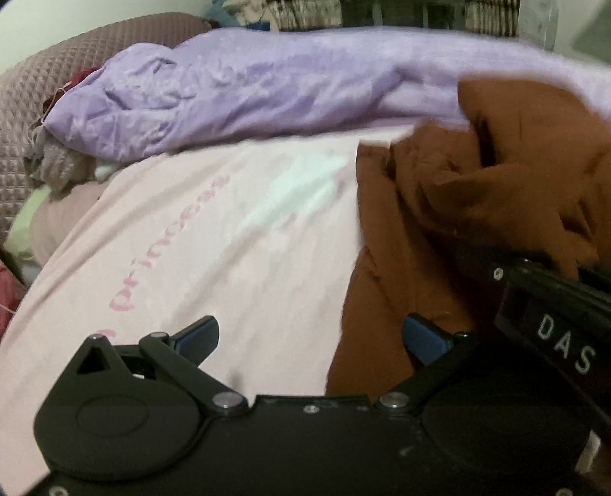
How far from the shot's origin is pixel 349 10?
234.1 cm

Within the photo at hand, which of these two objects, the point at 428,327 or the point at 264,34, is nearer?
the point at 428,327

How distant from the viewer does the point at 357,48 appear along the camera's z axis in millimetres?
512

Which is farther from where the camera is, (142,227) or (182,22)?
(182,22)

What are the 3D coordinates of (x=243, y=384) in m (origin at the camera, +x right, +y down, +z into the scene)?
(-0.046, 0.089, 0.168)

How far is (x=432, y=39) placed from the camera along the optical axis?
0.493 meters

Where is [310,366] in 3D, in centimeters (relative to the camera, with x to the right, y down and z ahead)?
(-0.3, 7.5, 17.2)

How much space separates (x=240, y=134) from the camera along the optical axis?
401mm

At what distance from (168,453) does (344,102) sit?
417mm

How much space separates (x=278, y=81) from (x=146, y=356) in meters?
0.455

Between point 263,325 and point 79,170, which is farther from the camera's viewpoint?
point 79,170

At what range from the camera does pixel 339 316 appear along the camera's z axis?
193 mm

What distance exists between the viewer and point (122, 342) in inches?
7.71

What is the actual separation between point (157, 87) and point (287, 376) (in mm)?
686

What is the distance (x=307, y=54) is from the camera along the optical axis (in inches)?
20.62

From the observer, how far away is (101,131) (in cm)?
45.5

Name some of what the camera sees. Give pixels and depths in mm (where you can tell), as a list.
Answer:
- pink bed sheet (214, 245): 260 mm
- quilted headboard (57, 72)
- brown garment (405, 245)
- purple quilt (237, 87): 406 mm

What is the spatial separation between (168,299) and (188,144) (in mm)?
312
